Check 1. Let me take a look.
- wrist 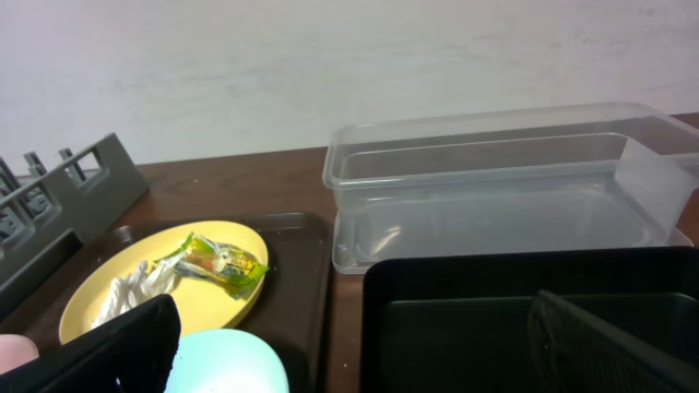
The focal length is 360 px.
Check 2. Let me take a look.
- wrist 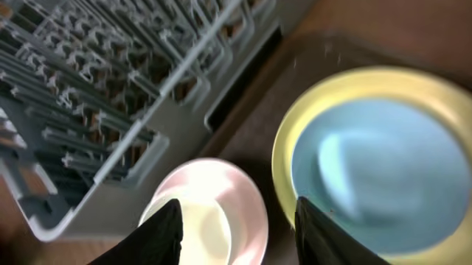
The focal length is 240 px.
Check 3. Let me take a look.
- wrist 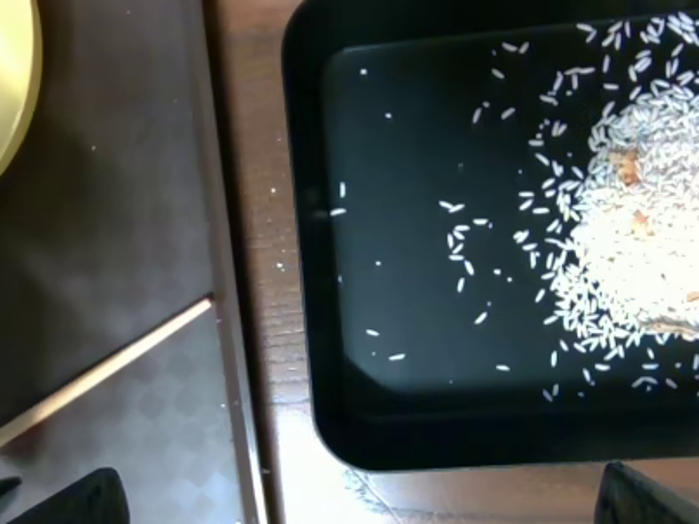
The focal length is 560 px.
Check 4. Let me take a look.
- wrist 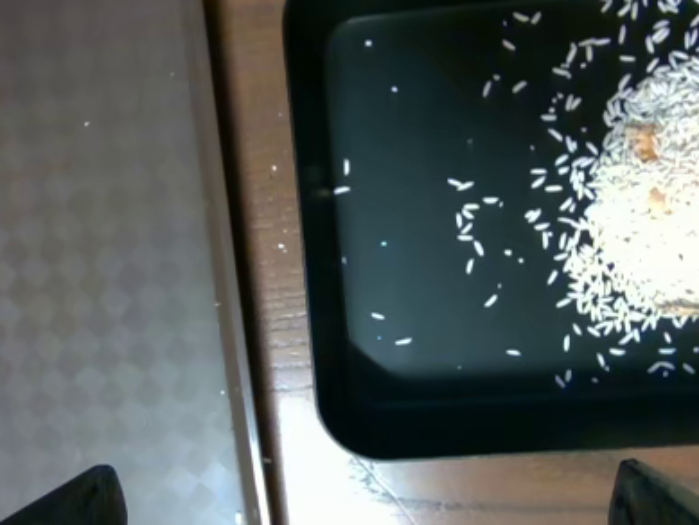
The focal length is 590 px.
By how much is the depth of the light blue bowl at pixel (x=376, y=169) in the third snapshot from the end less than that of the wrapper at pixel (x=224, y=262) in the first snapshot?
0.135 meters.

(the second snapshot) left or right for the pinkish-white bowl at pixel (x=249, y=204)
Right.

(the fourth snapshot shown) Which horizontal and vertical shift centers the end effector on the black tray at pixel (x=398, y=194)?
Right: 0.017 meters / up: 0.009 meters.

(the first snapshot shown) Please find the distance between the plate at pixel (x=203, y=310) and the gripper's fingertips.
0.266 meters.

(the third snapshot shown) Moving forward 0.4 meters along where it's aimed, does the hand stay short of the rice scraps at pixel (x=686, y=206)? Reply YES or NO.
NO.

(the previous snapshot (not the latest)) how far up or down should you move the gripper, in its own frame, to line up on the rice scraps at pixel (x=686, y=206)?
Up: 0.011 meters.

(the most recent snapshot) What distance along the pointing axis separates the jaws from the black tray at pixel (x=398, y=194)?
0.175 meters.

